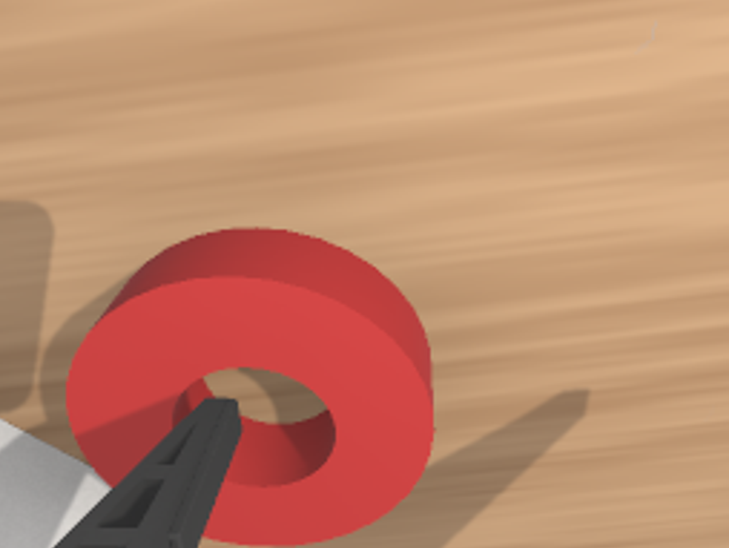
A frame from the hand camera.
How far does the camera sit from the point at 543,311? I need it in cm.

The depth is 13.2 centimeters.

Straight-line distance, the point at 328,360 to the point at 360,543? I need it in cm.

Best guess: 8.0 centimeters.

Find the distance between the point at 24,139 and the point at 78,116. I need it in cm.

I get 1.2 centimeters.

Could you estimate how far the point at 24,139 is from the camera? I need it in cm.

About 12.2 centimeters.

